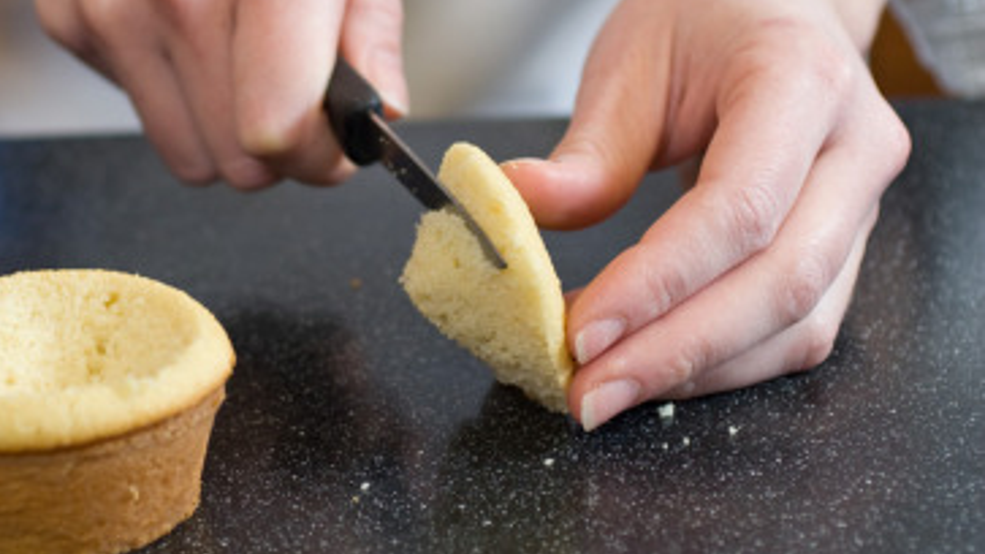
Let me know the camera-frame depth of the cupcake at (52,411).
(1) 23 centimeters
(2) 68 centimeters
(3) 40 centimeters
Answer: (3)
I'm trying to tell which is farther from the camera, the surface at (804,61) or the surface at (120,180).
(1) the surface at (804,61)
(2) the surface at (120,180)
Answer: (2)
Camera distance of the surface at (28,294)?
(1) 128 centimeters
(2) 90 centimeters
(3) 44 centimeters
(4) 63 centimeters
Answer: (3)
